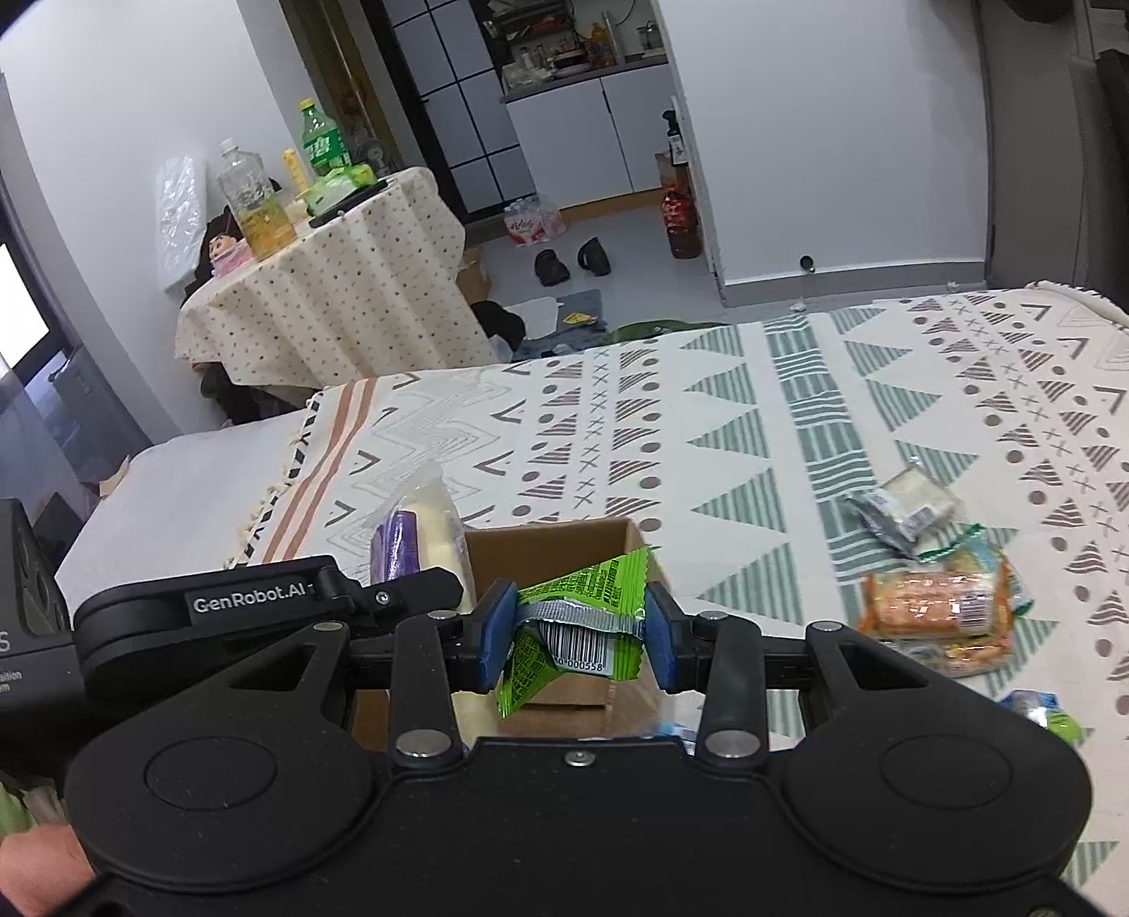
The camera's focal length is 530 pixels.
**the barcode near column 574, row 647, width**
0.016 m

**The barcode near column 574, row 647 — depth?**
0.127 m

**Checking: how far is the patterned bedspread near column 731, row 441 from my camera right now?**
0.463 m

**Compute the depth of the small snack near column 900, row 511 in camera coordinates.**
0.320 m

